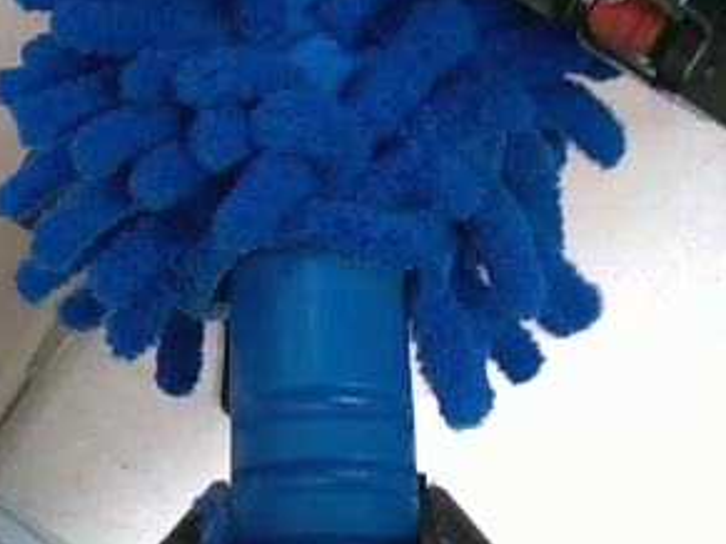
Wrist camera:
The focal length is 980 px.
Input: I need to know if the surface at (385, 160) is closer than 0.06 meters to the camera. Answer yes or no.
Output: No
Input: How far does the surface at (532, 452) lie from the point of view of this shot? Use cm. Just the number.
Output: 33.2
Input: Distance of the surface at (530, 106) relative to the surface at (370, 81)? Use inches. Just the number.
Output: 0.9
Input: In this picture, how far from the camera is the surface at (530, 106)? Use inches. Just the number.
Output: 5.5
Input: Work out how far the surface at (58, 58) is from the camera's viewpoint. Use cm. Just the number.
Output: 13.8
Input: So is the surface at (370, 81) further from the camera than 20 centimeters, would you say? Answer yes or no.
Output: No
